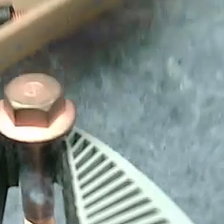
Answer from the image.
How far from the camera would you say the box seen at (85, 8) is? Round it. 21 cm.
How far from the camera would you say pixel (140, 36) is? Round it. 23 cm.
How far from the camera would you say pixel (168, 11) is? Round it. 24 cm.
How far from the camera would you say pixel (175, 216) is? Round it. 9 cm.
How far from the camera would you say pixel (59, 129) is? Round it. 12 cm.
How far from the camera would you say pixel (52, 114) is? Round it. 11 cm.
